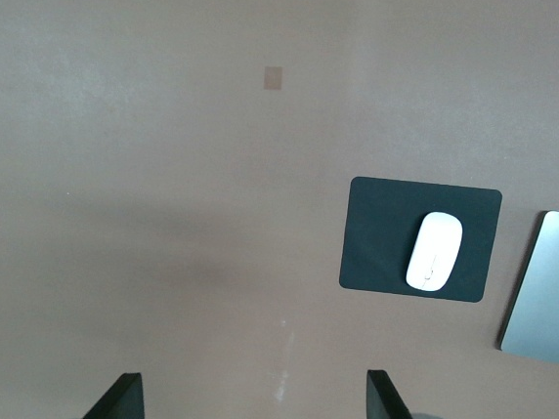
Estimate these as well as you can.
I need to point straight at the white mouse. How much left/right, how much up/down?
The move is 22.2 centimeters to the right and 1.7 centimeters up.
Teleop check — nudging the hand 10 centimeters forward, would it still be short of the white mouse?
Yes.
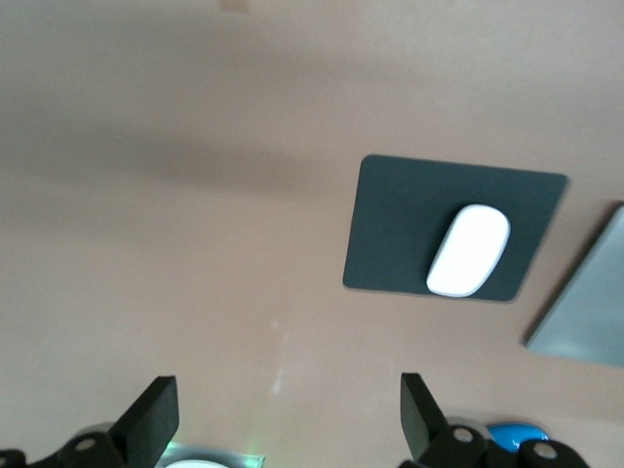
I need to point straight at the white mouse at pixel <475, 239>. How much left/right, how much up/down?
The move is 17.2 centimeters to the right and 4.2 centimeters up.
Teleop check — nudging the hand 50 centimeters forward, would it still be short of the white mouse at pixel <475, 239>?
No.
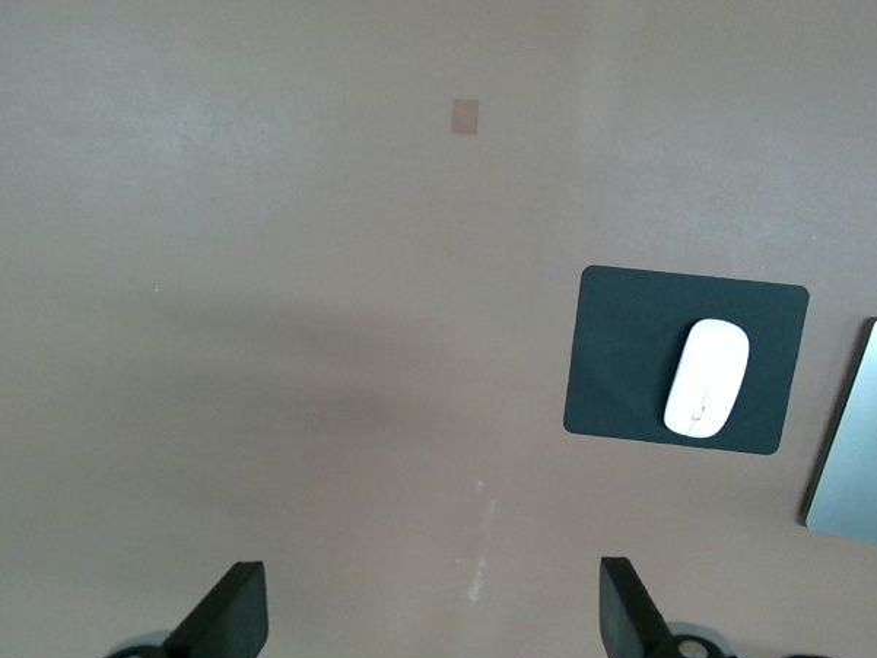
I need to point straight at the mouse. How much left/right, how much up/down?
The move is 22.9 centimeters to the right and 3.2 centimeters up.
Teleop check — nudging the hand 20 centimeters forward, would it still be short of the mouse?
Yes.
